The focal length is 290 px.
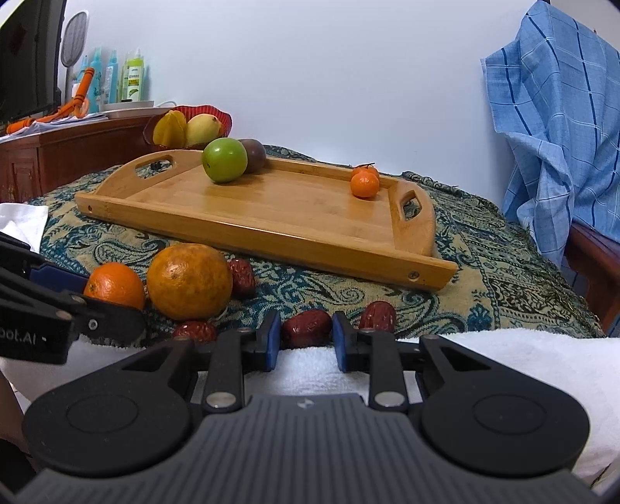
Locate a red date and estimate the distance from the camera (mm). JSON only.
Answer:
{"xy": [306, 327], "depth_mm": 136}

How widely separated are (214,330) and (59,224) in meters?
0.25

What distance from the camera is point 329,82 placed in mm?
682

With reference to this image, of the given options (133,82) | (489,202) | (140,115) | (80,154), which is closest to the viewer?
(80,154)

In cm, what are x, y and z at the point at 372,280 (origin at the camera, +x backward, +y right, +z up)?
(-21.3, 4.9, -2.5)

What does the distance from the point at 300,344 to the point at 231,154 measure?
0.879ft

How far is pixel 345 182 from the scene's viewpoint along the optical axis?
16.16 inches

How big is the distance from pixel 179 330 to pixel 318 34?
2.610 feet

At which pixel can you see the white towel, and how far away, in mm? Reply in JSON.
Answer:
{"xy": [529, 355], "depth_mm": 133}

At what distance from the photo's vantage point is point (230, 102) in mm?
762

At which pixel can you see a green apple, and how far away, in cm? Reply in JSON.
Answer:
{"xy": [224, 159], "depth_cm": 32.8}

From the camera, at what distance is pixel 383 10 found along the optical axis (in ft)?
1.83

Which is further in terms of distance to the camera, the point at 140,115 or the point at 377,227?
the point at 140,115

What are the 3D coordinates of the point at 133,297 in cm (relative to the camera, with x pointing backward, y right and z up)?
(-14.2, -9.9, -2.9)

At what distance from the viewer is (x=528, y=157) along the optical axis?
0.55 metres

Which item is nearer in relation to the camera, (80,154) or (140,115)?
(80,154)

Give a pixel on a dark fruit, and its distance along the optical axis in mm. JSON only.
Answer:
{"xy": [254, 156], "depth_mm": 390}

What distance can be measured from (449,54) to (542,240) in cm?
52.1

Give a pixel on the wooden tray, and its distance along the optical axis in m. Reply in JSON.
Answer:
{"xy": [270, 240], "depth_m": 0.211}

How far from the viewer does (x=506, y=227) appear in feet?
1.31

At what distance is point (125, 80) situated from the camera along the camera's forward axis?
64.9 centimetres

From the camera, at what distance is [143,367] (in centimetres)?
7.1
